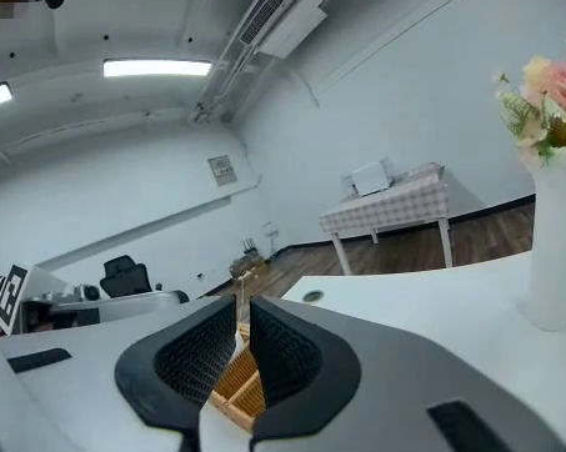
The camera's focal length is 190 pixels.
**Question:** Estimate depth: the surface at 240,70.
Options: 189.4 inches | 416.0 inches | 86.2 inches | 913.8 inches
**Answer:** 86.2 inches

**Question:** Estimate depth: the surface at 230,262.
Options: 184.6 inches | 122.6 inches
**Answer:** 122.6 inches

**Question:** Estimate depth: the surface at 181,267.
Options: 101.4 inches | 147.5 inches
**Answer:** 101.4 inches

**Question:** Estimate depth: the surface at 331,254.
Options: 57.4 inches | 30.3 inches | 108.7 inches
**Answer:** 108.7 inches

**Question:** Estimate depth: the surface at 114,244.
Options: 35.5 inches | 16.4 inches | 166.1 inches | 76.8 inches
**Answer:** 76.8 inches

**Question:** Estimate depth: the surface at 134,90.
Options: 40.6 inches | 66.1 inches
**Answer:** 66.1 inches

